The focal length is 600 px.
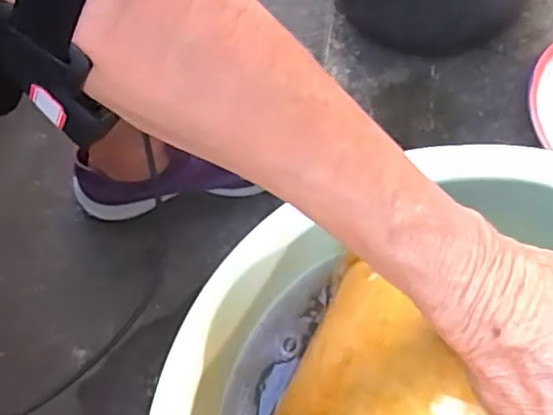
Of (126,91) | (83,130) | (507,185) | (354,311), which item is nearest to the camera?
(126,91)

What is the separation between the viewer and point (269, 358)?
393mm

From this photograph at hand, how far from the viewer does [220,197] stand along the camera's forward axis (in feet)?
2.210

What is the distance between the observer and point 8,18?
0.203 metres

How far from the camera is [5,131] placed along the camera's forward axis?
715 mm

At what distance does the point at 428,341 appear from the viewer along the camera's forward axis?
273mm

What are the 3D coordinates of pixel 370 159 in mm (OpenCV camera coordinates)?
(36, -18, 225)

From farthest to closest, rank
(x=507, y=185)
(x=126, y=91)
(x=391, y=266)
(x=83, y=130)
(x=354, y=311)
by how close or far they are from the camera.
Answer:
(x=507, y=185) > (x=354, y=311) > (x=83, y=130) > (x=391, y=266) > (x=126, y=91)

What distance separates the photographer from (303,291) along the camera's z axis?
40.5 centimetres

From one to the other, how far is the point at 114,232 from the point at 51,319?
106 mm

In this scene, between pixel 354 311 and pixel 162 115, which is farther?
pixel 354 311

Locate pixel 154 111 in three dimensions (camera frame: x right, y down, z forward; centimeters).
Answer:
(-4.3, -3.4, 21.5)

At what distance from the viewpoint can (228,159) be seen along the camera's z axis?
0.227 meters

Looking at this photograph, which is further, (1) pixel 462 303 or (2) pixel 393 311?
(2) pixel 393 311

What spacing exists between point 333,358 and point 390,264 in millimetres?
88

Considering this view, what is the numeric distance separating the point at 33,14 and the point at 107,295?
0.473 m

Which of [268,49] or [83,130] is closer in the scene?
[268,49]

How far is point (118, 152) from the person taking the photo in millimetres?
578

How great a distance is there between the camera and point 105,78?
211 mm

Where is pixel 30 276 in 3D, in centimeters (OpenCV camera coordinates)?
(-25.3, 7.0, 64.3)

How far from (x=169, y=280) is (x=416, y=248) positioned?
1.446 feet

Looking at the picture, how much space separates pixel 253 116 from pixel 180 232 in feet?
1.485

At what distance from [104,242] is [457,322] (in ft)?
1.624
